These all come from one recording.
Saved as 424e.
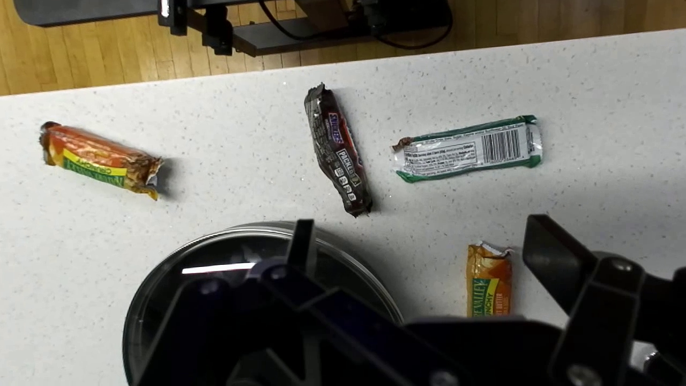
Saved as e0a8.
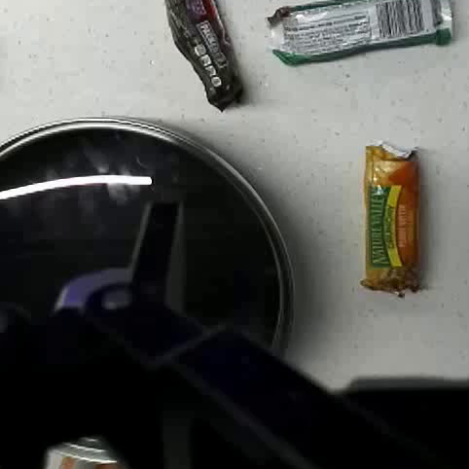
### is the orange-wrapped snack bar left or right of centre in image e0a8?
right

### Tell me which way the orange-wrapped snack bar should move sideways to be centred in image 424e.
right

